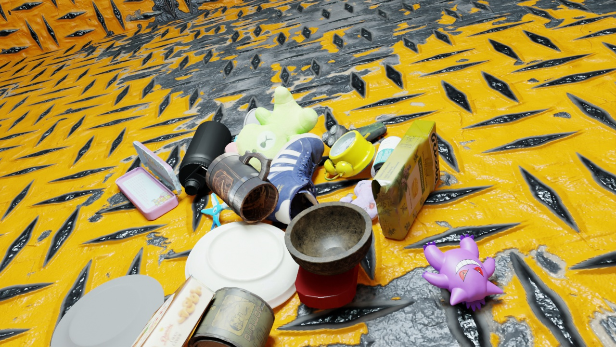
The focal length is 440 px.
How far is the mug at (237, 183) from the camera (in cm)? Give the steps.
Edge pixels: (208, 186), (275, 186)
Actual span ≈ 11.1 cm
Span in pixels = 275 − 208 = 67 px
Distance = focal length × actual span / span in pixels = 440 × 11.1 / 67 = 72.9 cm
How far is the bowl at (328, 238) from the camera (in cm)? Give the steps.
Edge pixels: (284, 238), (372, 238)
Actual span ≈ 12.3 cm
Span in pixels = 372 − 284 = 88 px
Distance = focal length × actual span / span in pixels = 440 × 12.3 / 88 = 61.5 cm
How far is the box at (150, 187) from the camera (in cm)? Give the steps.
Edge pixels: (133, 142), (180, 192)
Actual span ≈ 15.0 cm
Span in pixels = √((180 − 133)² + (192 − 142)²) = 69 px
Distance = focal length × actual span / span in pixels = 440 × 15.0 / 69 = 95.7 cm
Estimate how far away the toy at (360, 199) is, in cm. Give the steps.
Edge pixels: (371, 180), (371, 219)
Actual span ≈ 6.8 cm
Span in pixels = 219 − 180 = 39 px
Distance = focal length × actual span / span in pixels = 440 × 6.8 / 39 = 76.7 cm
